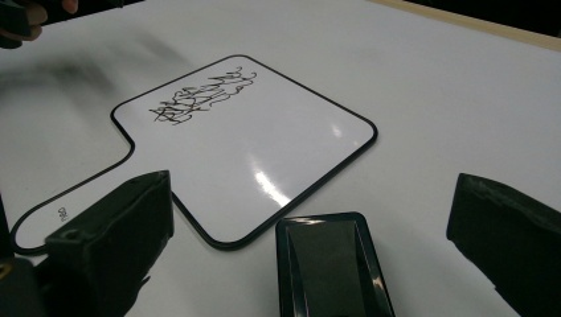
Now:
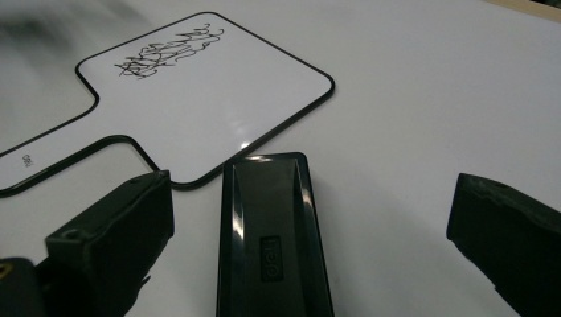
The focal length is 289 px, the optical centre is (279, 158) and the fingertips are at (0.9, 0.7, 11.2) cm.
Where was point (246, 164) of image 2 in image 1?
[300, 226]
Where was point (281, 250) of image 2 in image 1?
out of view
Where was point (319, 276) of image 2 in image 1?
out of view
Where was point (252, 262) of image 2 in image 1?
out of view
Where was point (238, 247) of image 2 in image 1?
out of view
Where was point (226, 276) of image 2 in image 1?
out of view
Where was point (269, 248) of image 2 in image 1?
out of view
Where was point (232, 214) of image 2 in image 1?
[291, 287]
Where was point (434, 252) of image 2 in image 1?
out of view
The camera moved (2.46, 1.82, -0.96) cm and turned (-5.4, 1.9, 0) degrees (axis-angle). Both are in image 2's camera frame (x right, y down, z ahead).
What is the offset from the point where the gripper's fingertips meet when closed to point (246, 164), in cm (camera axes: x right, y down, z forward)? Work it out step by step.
Same point in image 1: (300, 226)
Lens distortion: small
Corrected for the turn = (300, 226) rotated by (5.4, -1.9, 0) degrees = (290, 198)
Shift in x = 290 - 246 = 44 px
Pixels from centre = 290 - 279 = 11 px
Depth = (focal length * move right - pixels from centre * move ahead) / shift = (289 * 2.46 - 11 * (-0.96)) / 44 = (710.94 - (-10.56)) / 44 = 721.5 / 44 = 16.4 cm
Right of the camera = (x - centre x) * depth / focal length = (246 - 279) * 16.4 / 289 = -1.9 cm
Down from the camera = (y - centre y) * depth / focal length = (164 - 158) * 16.4 / 289 = 0.3 cm
Offset = (right, down, depth) - fingertips = (-1.9, 0.3, 16.4) - (0.9, 0.7, 11.2) = (-2.8, -0.4, 5.2) cm
Is that point where the fingertips would close? no
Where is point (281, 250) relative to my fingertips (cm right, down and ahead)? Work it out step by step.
Same point in image 1: out of view, so can't triangulate
Estimated depth ≈ 13.3 cm
Right of the camera = (x - centre x) * depth / focal length = (281 - 279) * 13.3 / 289 = 0.1 cm
Down from the camera = (y - centre y) * depth / focal length = (250 - 158) * 13.3 / 289 = 4.2 cm
Offset = (right, down, depth) - fingertips = (0.1, 4.2, 13.3) - (0.9, 0.7, 11.2) = (-0.8, 3.5, 2.1) cm
Is that point where the fingertips would close? no
